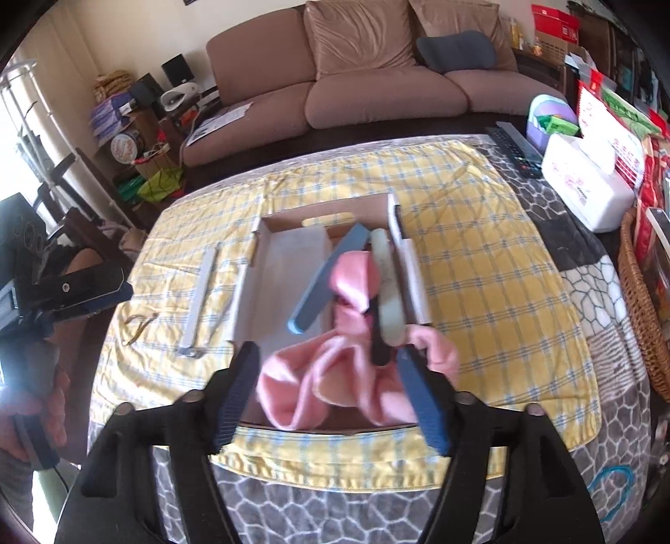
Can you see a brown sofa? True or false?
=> true
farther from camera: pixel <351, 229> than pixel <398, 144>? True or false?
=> false
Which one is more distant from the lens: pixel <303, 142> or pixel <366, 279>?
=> That would be pixel <303, 142>.
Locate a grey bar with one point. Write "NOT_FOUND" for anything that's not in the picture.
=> <201, 299>
